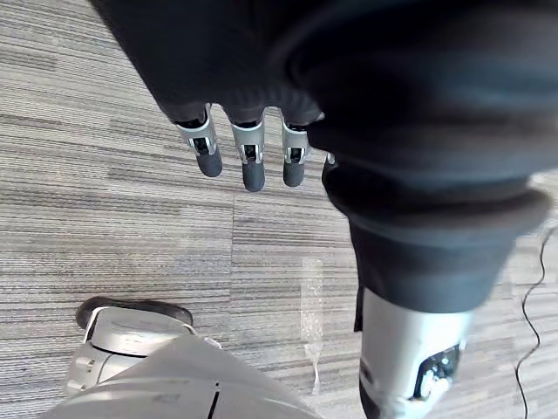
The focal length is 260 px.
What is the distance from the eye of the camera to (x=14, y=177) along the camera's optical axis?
468 millimetres

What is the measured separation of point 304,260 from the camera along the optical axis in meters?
0.65

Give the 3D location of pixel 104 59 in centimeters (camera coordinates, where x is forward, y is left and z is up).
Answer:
(52.3, 36.5, 32.2)

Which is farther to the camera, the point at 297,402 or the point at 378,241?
the point at 297,402

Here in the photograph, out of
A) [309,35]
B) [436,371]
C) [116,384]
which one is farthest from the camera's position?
[116,384]

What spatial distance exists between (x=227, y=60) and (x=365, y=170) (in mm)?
49

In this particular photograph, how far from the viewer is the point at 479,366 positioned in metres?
0.86

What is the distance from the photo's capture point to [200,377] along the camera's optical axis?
0.22 m

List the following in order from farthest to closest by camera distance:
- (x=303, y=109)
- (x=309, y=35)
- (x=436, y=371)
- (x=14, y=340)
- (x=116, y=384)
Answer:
(x=14, y=340) > (x=116, y=384) > (x=303, y=109) > (x=436, y=371) > (x=309, y=35)

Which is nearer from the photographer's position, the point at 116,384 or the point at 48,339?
the point at 116,384

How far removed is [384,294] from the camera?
0.241 ft

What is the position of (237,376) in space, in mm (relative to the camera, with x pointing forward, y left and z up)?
(233, 43, -138)

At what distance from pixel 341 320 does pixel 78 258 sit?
598mm

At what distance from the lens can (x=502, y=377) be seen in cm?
90.3

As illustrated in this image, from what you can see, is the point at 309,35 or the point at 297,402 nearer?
the point at 309,35

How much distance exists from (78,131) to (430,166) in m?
0.64

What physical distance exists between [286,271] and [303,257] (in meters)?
0.06

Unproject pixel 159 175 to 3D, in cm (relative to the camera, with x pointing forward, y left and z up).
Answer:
(54.8, 26.6, 9.2)

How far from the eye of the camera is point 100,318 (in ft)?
1.55

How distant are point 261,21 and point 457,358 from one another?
104 mm

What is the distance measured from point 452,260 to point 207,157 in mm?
148

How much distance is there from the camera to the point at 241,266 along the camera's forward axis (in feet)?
1.97

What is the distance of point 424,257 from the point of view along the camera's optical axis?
0.06 metres
